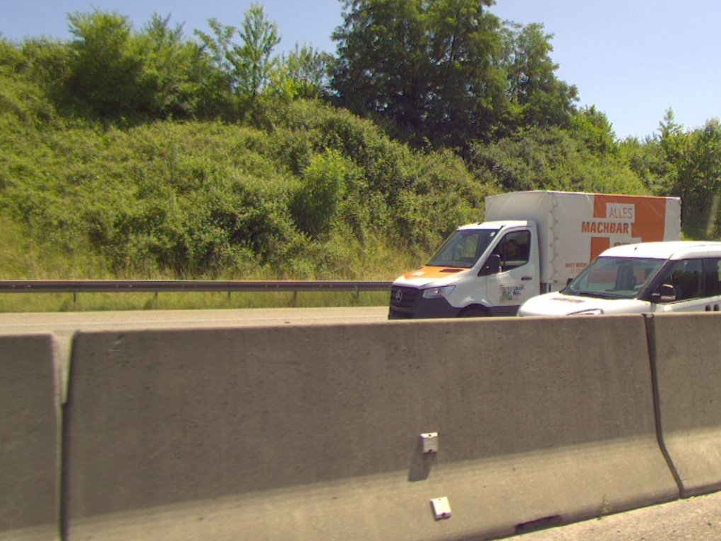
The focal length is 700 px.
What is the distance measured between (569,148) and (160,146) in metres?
21.0

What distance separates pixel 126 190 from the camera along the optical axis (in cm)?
2555

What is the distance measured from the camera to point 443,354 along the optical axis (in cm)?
389

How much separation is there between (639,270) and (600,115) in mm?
33352

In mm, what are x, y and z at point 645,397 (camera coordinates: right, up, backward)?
(1902, -822, -4480)

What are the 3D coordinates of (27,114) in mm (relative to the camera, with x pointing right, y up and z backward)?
(-13008, 5941, -29204)

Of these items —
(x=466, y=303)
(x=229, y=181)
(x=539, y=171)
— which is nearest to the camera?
(x=466, y=303)

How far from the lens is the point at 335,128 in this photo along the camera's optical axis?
32518mm

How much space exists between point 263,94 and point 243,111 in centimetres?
122

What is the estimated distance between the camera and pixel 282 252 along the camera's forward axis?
83.7ft

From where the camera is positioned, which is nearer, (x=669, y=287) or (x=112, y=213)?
(x=669, y=287)

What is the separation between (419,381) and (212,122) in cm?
3019

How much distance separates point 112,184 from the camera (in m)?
25.8

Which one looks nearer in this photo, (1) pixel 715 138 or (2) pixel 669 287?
(2) pixel 669 287

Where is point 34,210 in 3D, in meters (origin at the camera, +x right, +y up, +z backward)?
(-10.45, 1.90, -24.04)

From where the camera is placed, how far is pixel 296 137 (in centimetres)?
3105

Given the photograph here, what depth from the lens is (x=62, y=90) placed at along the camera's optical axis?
3215 centimetres

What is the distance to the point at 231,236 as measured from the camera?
25.4 meters

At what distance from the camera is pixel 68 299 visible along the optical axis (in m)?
19.0

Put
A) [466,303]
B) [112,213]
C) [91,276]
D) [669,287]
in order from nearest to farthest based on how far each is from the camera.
1. [669,287]
2. [466,303]
3. [91,276]
4. [112,213]

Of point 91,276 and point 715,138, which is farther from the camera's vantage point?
point 715,138

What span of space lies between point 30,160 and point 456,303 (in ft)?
65.2

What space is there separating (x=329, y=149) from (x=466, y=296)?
68.8ft
